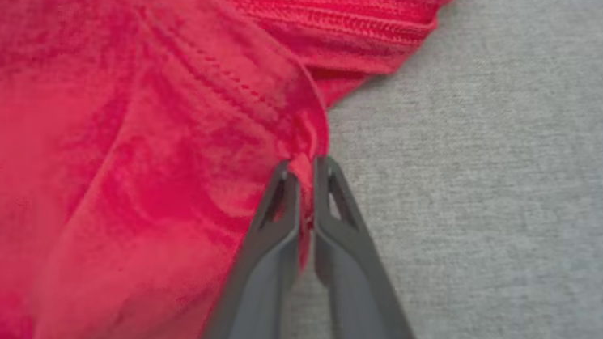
**Going by depth from the camera, is point (83, 237) the nearer one relative to point (391, 30)? Write 1 for yes and 0 for no.**
1

**I'm wondering how far point (391, 30) is from point (582, 130). (in inches)**
About 2.8 in

**Is point (582, 130) less than 4 in out from the lens? Write 1 for yes and 0 for no.**
0

**Is point (186, 226) more than 7 in from where the picture was taken? Write 1 for yes and 0 for no.**
0

**Can you tell how far point (124, 96) is from the camera? (in inches)**
About 4.8 in

**What's the camera depth reading for point (35, 120)? (in inches)**
About 4.6 in

**Less than 9 in between the lens and point (304, 128)? Write 1 for yes and 0 for no.**
1

